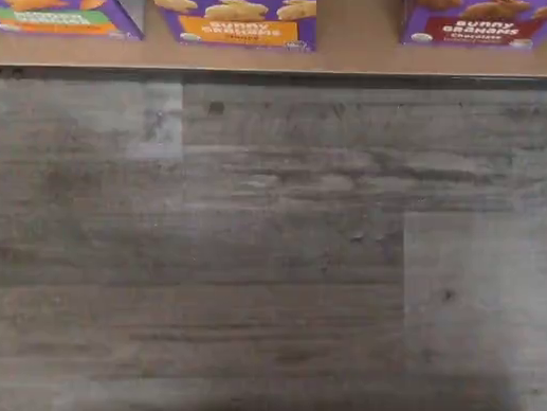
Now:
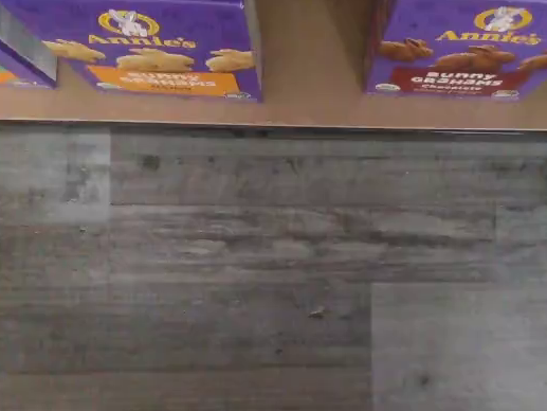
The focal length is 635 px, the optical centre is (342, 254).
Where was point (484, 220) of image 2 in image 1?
[501, 158]
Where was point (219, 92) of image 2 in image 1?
[280, 42]
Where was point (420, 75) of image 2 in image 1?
[450, 24]
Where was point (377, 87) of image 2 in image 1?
[412, 37]
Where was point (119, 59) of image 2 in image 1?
[207, 9]
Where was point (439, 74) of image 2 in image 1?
[466, 23]
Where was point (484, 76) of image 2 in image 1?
[503, 25]
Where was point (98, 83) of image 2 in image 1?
[182, 33]
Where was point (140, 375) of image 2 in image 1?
[208, 288]
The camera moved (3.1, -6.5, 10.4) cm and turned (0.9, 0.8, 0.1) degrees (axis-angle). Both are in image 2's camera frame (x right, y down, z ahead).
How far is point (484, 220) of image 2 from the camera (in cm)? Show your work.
Match in image 1: (501, 158)
Lens distortion: small
Without the rotation = (501, 158) rotated by (-0.9, -0.8, -0.1) degrees = (491, 168)
Disparity in y = 168 - 220 = -52 px
Pixels from centre = 168 - 254 = -86 px
Depth = (focal length * move down - pixels from centre * move ahead) / disparity = (635 * (-6.5) - (-86) * 10.4) / (-52) = (-4127.5 - (-894.4)) / (-52) = -3233.1 / (-52) = 62.2 cm
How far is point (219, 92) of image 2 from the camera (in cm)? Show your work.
Match in image 1: (280, 42)
Lens distortion: small
Without the rotation = (280, 42) rotated by (-0.9, -0.8, -0.1) degrees = (271, 53)
Disparity in x = 271 - 219 = 52 px
Pixels from centre = 271 - 342 = -71 px
Depth = (focal length * move right - pixels from centre * move ahead) / disparity = (635 * 3.1 - (-71) * 10.4) / 52 = (1968.5 - (-738.4)) / 52 = 2706.9 / 52 = 52.1 cm
